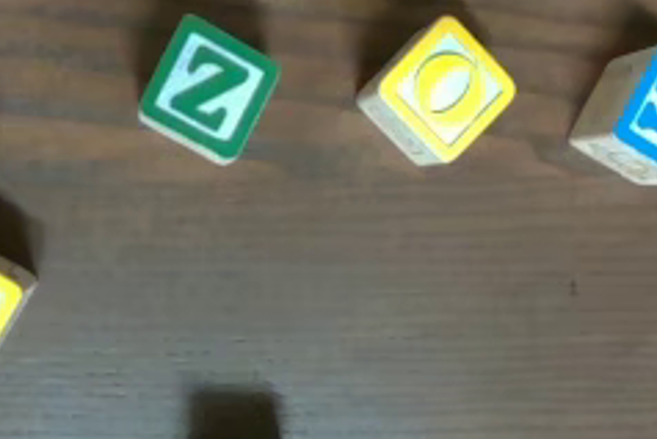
<question>Is the measured width of the green-edged cube @ column 208, row 95 below 7.1 cm? Reply YES or NO.</question>
<answer>YES</answer>
<question>which direction does the green-edged cube @ column 208, row 95 have to move sideways to be centered in the pic?</question>
<answer>right</answer>
